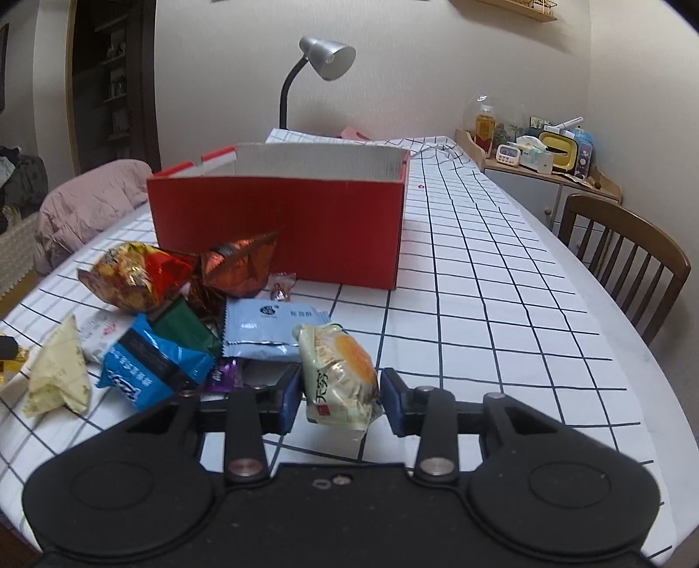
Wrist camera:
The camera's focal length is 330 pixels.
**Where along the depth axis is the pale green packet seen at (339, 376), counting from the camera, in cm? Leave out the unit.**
12.6

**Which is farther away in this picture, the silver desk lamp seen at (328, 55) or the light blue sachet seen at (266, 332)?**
silver desk lamp

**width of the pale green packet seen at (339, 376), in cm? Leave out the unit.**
3.0

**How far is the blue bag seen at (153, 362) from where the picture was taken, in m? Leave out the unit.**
0.173

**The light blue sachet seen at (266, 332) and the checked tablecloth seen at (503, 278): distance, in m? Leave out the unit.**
0.266

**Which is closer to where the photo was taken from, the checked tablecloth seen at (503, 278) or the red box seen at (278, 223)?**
red box

